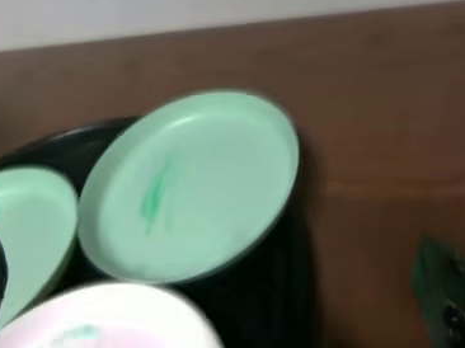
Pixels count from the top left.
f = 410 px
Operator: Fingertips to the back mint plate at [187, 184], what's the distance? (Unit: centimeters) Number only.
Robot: 23.5
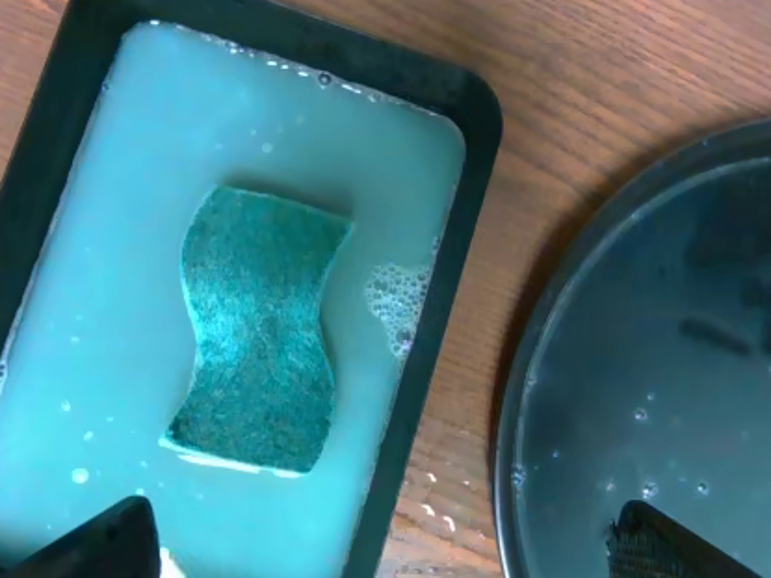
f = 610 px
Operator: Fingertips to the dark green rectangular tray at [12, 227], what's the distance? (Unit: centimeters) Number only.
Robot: 22.5
